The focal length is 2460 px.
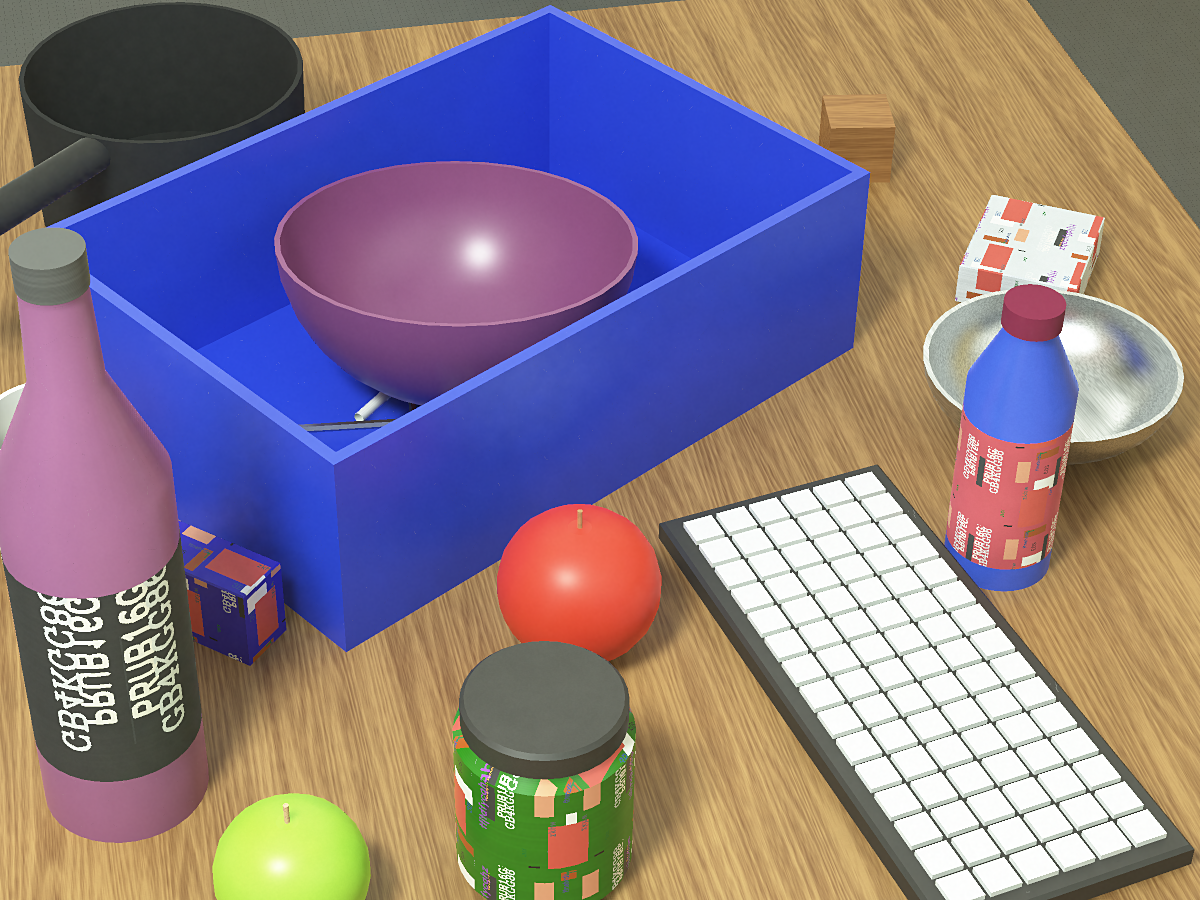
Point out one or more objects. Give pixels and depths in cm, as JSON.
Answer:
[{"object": "pot", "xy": [143, 99], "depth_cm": 158.6}, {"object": "keyboard", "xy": [920, 698], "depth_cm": 118.3}]

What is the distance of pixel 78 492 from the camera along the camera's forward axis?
39.60 inches

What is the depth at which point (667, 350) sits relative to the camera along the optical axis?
4.273 ft

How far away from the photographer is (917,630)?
1.22 metres

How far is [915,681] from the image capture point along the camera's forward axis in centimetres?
119.6

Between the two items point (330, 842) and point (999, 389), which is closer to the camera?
point (330, 842)

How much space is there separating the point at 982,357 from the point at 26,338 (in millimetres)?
478

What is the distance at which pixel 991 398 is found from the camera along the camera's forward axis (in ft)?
3.95

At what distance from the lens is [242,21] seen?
60.89 inches

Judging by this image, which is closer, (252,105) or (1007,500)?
(1007,500)

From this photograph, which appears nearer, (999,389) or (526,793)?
(526,793)

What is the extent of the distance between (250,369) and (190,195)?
0.356ft

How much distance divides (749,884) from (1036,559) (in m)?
0.26

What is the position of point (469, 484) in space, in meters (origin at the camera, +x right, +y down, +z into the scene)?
(-0.065, 0.017, 1.234)

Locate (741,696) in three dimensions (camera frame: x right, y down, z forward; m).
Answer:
(0.069, 0.121, 1.207)

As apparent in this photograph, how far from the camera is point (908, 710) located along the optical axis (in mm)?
1176

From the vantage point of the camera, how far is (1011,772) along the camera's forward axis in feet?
3.76

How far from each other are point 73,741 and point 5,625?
0.17m
